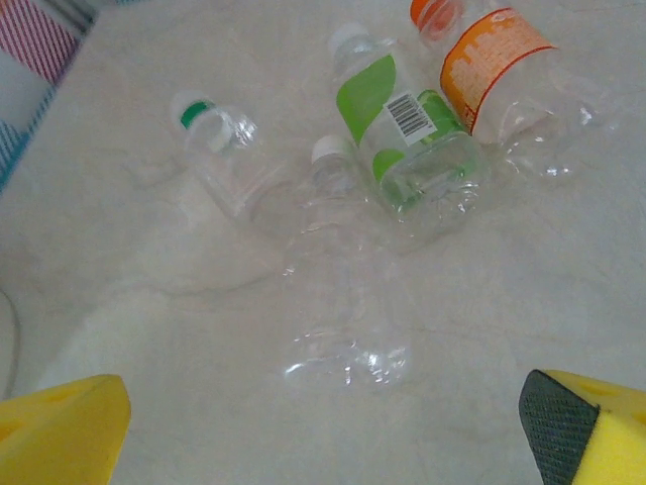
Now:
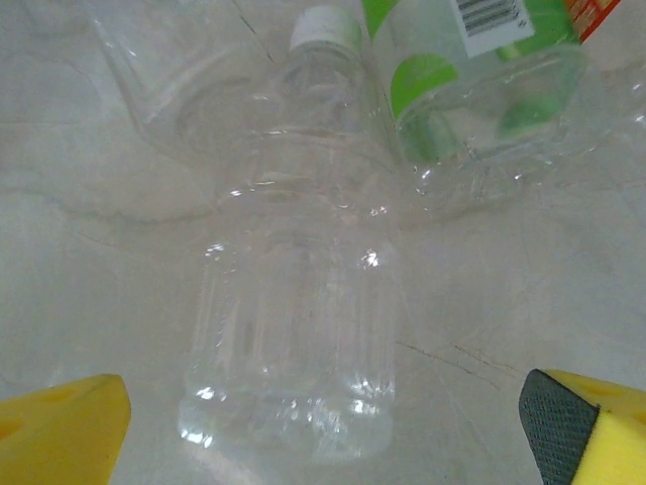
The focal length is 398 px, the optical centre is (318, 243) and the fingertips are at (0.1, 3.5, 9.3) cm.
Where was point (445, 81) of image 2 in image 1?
[398, 159]
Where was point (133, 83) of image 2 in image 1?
[225, 194]
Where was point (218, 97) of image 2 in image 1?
[273, 195]
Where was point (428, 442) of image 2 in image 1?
[447, 391]
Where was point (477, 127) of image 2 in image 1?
[420, 178]
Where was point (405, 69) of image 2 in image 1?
[377, 157]
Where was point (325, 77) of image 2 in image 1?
[336, 171]
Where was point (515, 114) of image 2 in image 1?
[438, 169]
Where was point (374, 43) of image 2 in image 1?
[360, 149]
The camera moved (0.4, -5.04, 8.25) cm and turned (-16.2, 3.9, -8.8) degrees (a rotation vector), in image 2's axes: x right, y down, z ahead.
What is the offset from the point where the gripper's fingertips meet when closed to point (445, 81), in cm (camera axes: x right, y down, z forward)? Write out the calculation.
Same point in image 1: (398, 159)
Lens distortion: small
With the camera's turn undone = (398, 159) rotated by (16.2, -3.9, 8.8) degrees = (399, 46)
Shift in x = 399 − 445 = -46 px
Pixels from centre = 399 − 318 = 81 px
Depth = (focal length × move right − pixels from centre × move ahead) ÷ shift = (398 × 0.4 − 81 × 8.25) ÷ (-46) = (159.2 − 668.25) ÷ (-46) = -509.05 ÷ (-46) = 11.1 cm
Right of the camera = (x − centre x) × depth ÷ focal length = (445 − 318) × 11.1 ÷ 398 = 3.5 cm
Down from the camera = (y − centre y) × depth ÷ focal length = (81 − 243) × 11.1 ÷ 398 = -4.5 cm
Offset = (right, down, depth) − fingertips = (3.5, -4.5, 11.1) − (0.1, 3.5, 9.3) = (3.4, -8.0, 1.8) cm
Between the fingers? no
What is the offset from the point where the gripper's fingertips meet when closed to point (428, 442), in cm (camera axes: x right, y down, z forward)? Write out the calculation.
Same point in image 1: (447, 391)
Lens distortion: small
With the camera's turn undone = (447, 391) rotated by (16.2, -3.9, 8.8) degrees = (397, 285)
Shift in y = 285 − 442 = -157 px
Pixels from centre = 285 − 243 = 42 px
Depth = (focal length × move down − pixels from centre × move ahead) ÷ shift = (398 × (-5.04) − 42 × 8.25) ÷ (-157) = (-2005.92 − 346.5) ÷ (-157) = -2352.42 ÷ (-157) = 15.0 cm
Right of the camera = (x − centre x) × depth ÷ focal length = (428 − 318) × 15.0 ÷ 398 = 4.1 cm
Down from the camera = (y − centre y) × depth ÷ focal length = (442 − 243) × 15.0 ÷ 398 = 7.5 cm
Offset = (right, down, depth) − fingertips = (4.1, 7.5, 15.0) − (0.1, 3.5, 9.3) = (4.0, 4.0, 5.7) cm
Between the fingers? no
